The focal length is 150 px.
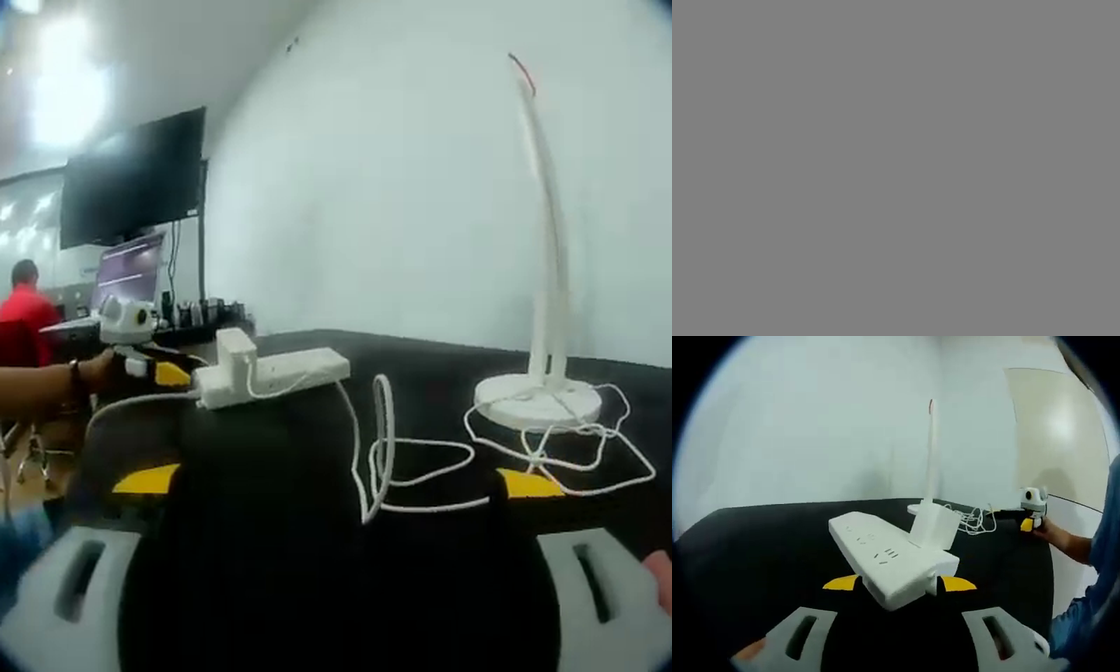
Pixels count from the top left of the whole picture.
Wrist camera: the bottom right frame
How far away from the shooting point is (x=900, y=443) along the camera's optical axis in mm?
723

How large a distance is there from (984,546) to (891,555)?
216 mm

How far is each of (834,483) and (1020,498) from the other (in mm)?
868

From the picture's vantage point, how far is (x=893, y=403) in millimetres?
632

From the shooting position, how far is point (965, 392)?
665 mm

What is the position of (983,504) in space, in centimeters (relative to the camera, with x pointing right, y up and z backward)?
(46.1, 0.2, -72.4)

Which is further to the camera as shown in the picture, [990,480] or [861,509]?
[990,480]

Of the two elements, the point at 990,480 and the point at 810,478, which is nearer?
the point at 810,478

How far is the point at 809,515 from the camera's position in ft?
1.219

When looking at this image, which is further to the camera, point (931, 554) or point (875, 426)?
point (875, 426)

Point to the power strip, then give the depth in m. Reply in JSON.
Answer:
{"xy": [889, 563], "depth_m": 0.141}

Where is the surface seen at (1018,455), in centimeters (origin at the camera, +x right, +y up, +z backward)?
(58.8, 24.4, -52.5)

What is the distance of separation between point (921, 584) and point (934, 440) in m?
0.493

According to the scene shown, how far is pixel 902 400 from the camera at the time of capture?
659 millimetres

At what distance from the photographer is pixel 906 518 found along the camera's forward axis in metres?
0.430

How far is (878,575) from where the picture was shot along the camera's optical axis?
0.125 metres

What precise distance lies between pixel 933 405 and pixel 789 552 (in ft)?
2.136

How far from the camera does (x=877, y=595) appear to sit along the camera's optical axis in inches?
4.55
